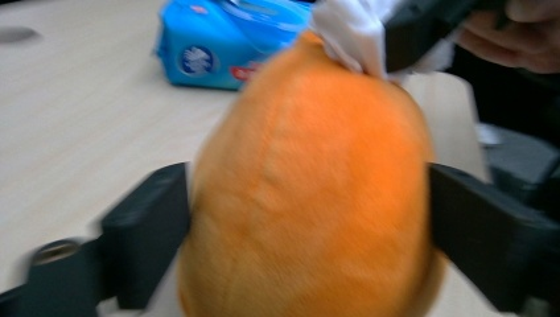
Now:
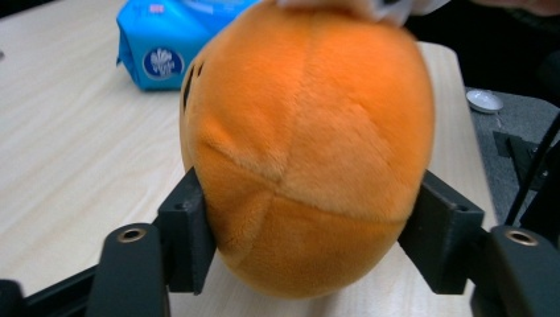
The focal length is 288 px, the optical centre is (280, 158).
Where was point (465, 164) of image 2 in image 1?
hidden
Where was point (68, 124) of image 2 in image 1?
[98, 107]
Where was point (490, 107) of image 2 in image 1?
[490, 141]
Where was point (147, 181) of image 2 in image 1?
hidden
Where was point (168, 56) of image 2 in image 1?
[202, 54]
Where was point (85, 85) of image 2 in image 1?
[115, 71]
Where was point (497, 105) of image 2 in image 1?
[497, 140]
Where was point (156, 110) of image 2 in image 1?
[183, 104]
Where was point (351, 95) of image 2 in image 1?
moved
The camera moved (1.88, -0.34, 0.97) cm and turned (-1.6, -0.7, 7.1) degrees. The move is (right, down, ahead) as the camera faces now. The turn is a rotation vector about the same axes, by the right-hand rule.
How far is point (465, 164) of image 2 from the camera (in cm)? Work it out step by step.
Same point in image 1: hidden, so can't triangulate
Estimated depth ≈ 22.5 cm
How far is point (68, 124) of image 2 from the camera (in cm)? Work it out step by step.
Same point in image 1: (98, 107)
Lens distortion: small
Corrected for the turn = (98, 107) rotated by (1.6, 0.7, -7.1) degrees = (97, 122)
Shift in x = 97 - 68 = 29 px
Pixels from centre = 97 - 280 = -183 px
Depth = (focal length · move right - pixels from centre · move ahead) / shift = (288 · 1.88 - (-183) · 0.97) / 29 = (541.44 - (-177.51)) / 29 = 718.95 / 29 = 24.8 cm
